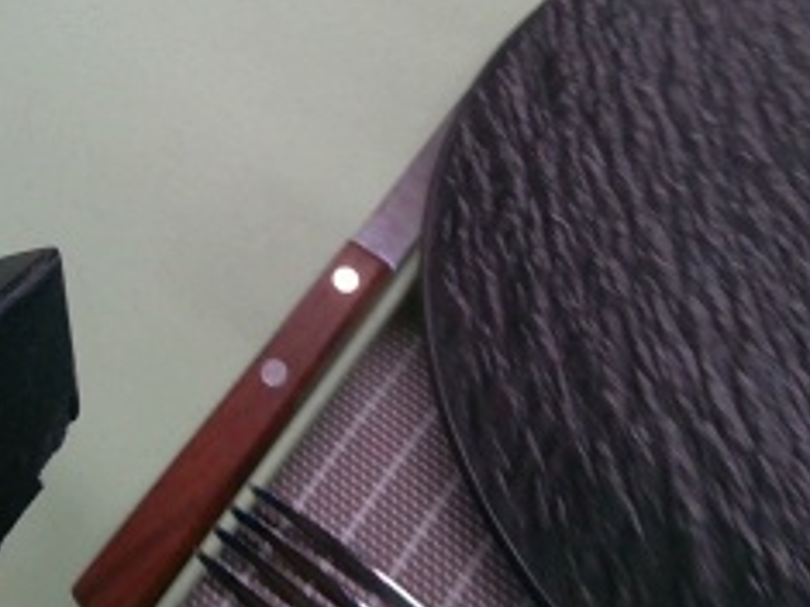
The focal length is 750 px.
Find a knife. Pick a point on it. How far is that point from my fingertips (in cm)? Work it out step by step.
Where the fingertips would meet: pixel (430, 270), depth ~ 11.2 cm
Knife: pixel (125, 581), depth ~ 15.7 cm
Forward = object depth - fingertip depth = 15.7 - 11.2 = 4.5 cm
Right of the fingertips ~ -6.1 cm
Down from the fingertips ~ 6.8 cm
Distance = sqrt(forward**2 + right**2 + down**2) = sqrt(4.5**2 + (-6.1)**2 + 6.8**2) = 10.2 cm
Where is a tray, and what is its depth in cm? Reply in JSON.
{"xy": [105, 36], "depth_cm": 23.4}
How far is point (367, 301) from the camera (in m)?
0.181
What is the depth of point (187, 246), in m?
0.199
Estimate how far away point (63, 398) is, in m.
0.088
